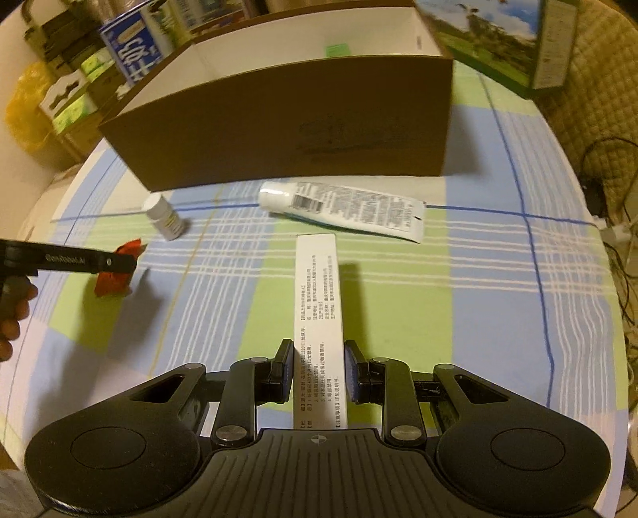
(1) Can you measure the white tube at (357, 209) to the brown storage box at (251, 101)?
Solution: 12.5 centimeters
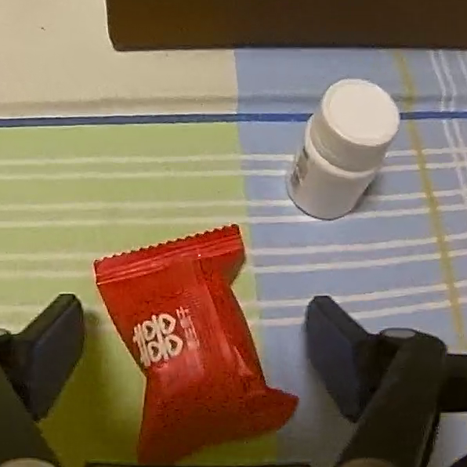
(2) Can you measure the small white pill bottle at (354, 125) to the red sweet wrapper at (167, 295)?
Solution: 7.3 centimeters
